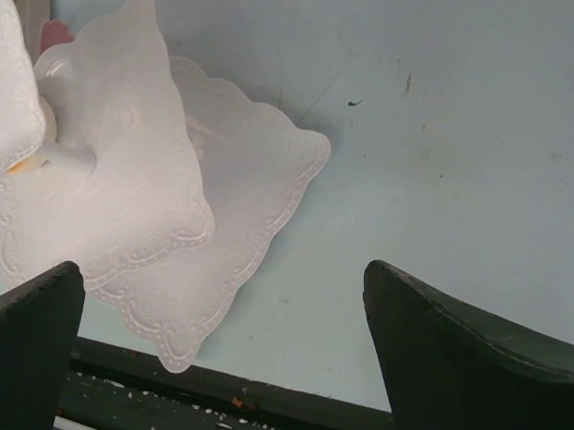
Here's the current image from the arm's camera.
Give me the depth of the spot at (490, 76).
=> 15.9 in
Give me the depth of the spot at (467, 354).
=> 3.5 in
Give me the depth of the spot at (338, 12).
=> 17.7 in
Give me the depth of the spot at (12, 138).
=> 7.7 in
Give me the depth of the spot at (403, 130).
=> 16.3 in
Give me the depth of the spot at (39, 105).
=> 7.6 in
